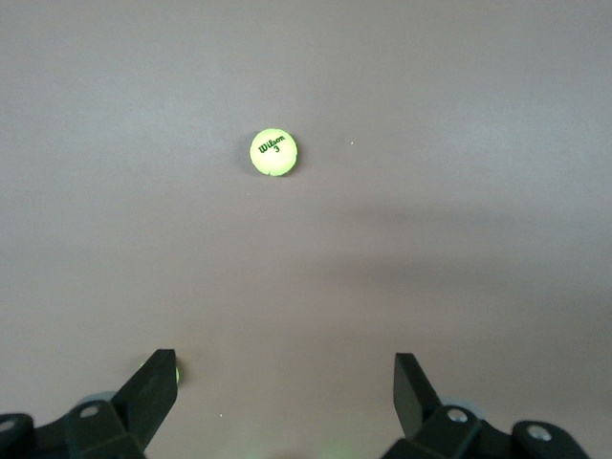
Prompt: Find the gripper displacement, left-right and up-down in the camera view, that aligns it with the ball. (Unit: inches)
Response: 1.6 inches to the left; 6.0 inches up.

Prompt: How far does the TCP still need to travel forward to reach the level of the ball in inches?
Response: 14.7 inches.

